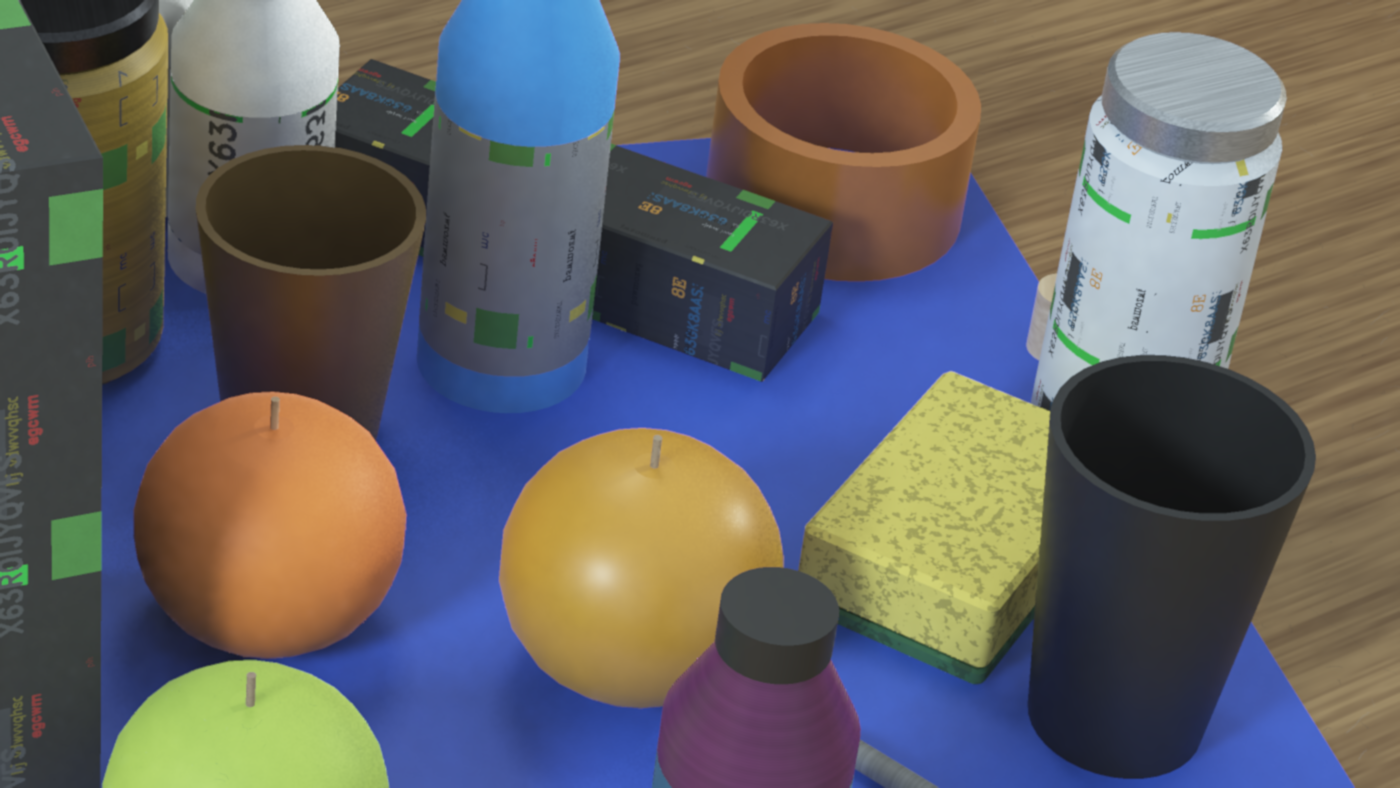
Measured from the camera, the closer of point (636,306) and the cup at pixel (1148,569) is the cup at pixel (1148,569).
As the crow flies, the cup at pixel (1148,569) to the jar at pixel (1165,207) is 14.4 cm.
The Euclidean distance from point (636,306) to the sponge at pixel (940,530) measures 16.1 cm.
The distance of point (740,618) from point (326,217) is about 29.0 cm.
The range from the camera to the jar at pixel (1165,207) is 106.7 cm.
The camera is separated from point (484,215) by 109.1 cm.
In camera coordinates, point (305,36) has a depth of 112.4 cm.
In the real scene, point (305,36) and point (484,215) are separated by 9.0 cm, point to point.
